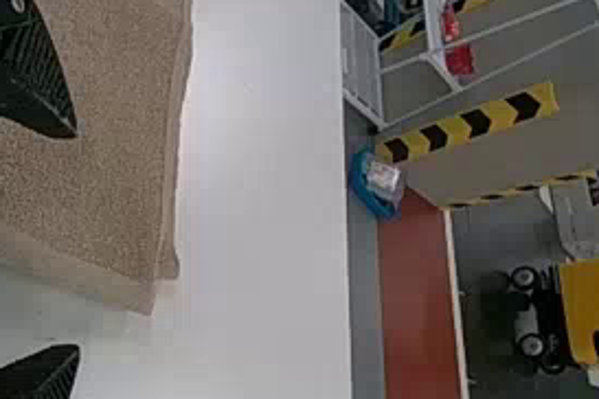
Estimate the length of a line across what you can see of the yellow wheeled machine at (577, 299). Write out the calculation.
Real size ≈ 74.6 cm
Opposite edges: (575, 261), (583, 366)
Apparent size = √((583 − 575)² + (366 − 261)²) = 105 px
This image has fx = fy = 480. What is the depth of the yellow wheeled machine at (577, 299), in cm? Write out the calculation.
Depth = focal length × real size ÷ apparent size = 480 × 74.6 ÷ 105 = 341.0 cm
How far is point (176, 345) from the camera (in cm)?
28.9
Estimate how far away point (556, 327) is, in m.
3.551
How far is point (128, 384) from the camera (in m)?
0.260
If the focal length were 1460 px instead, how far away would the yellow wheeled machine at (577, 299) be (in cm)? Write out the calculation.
Depth = focal length × real size ÷ apparent size = 1460 × 74.6 ÷ 105 = 1037.3 cm
